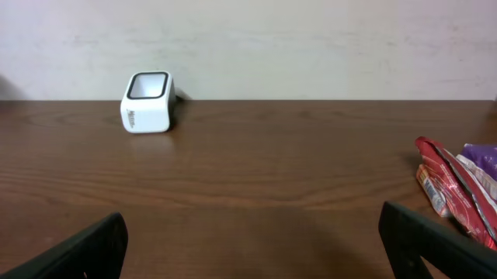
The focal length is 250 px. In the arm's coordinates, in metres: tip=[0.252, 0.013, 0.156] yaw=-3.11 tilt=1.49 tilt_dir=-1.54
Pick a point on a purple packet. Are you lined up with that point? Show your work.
Purple packet: at (480, 153)
Where the gripper would land, going straight down: below the picture
Offset right in the picture: about 0.302 m
Offset up in the picture: about 0.210 m
Picture right, in the arm's axes = (cos(yaw), sin(yaw)) = (cos(-3.11), sin(-3.11)) = (-1.000, -0.032)
Picture up, in the arm's axes = (-sin(yaw), cos(yaw)) = (0.032, -1.000)
Move = offset right * picture right + offset up * picture up = 0.302 * (-1.000, -0.032) + 0.210 * (0.032, -1.000) = (-0.295, -0.220) m
Goal = tip + move = (0.252, 0.013) + (-0.295, -0.220) = (-0.043, -0.207) m
Distance to move = sqrt((-0.295)^2 + (-0.220)^2) = 0.368 m
Lined up (within 0.02 m)? 0.368 >= 0.02, so no
